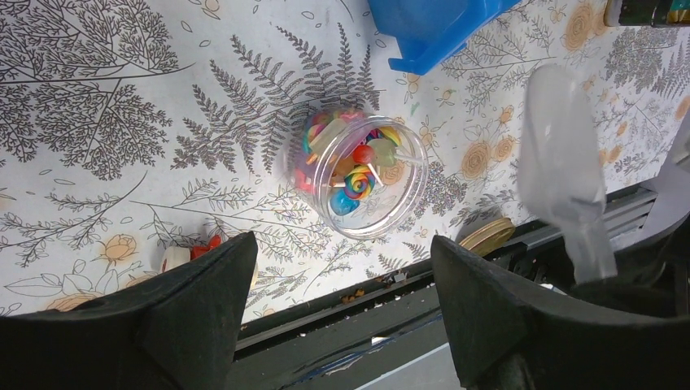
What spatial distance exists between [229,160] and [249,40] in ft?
0.255

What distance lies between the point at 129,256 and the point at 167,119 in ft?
0.315

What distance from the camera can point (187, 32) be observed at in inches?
7.71

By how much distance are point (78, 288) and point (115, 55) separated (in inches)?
5.81

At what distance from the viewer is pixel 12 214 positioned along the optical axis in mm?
190

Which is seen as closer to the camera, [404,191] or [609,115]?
[404,191]

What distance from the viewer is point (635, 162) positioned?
558 mm

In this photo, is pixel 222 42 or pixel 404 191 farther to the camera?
pixel 404 191

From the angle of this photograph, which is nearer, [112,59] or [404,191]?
[112,59]

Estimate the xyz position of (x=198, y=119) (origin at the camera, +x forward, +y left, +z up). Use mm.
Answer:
(217, 93, 49)

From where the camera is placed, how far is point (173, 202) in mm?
230

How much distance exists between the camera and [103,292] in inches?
9.12

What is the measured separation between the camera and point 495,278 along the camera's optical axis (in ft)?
0.311

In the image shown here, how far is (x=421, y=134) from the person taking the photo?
0.312 metres

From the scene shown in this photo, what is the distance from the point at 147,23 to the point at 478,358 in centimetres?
21.8

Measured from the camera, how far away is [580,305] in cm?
7.7

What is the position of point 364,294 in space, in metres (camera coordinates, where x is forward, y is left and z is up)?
(0.370, -0.018, -0.101)
